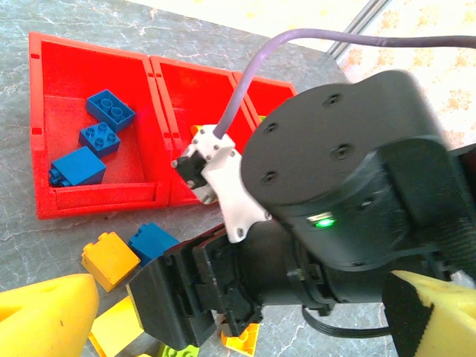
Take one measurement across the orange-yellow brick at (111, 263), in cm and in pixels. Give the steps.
Physical size ≈ 4.0 cm
Opposite edges: (94, 244), (124, 276)
Apparent size = √((124 − 94)² + (276 − 244)²) = 44 px
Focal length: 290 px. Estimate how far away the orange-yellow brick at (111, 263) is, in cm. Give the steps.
Depth = focal length × physical size / apparent size = 290 × 4.0 / 44 = 26.4 cm
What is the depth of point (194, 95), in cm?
42.5
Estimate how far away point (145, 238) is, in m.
0.286
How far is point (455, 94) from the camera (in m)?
0.676
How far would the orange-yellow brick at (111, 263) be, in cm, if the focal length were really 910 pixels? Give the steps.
Depth = focal length × physical size / apparent size = 910 × 4.0 / 44 = 82.7 cm
